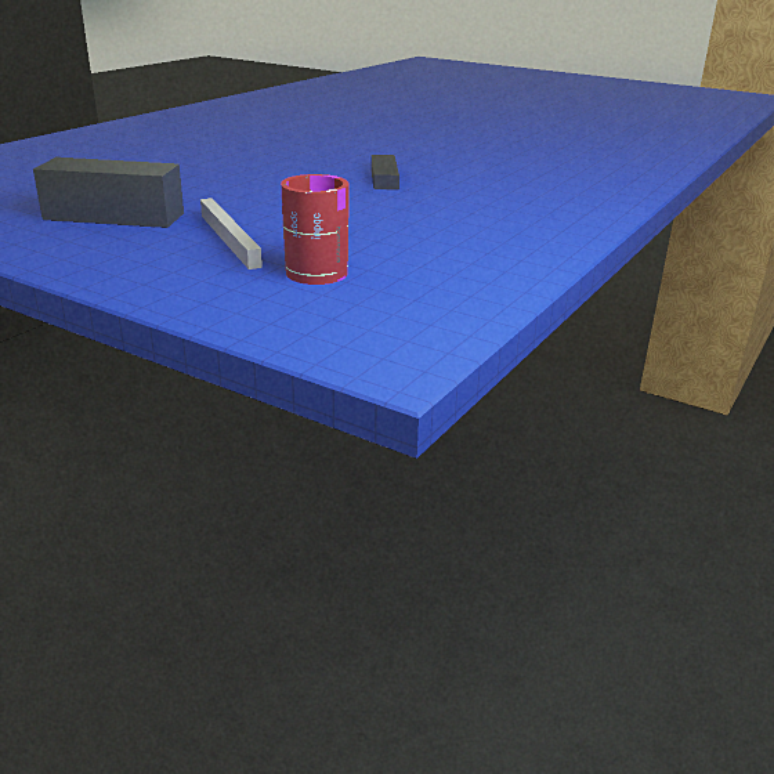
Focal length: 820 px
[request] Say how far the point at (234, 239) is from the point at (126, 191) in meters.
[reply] 0.12
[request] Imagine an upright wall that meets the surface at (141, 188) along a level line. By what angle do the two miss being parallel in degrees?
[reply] 0
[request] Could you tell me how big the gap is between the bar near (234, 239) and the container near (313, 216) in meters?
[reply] 0.02
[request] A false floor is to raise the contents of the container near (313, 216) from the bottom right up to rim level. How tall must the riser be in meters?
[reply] 0.06
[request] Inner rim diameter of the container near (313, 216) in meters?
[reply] 0.04
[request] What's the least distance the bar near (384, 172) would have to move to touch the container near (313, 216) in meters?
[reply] 0.21
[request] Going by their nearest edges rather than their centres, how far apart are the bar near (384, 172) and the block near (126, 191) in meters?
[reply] 0.19
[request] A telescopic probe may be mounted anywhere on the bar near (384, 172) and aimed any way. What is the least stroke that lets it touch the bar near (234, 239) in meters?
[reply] 0.17
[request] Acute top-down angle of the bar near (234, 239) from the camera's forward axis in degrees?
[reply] 26
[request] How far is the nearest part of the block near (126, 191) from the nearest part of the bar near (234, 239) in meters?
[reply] 0.02
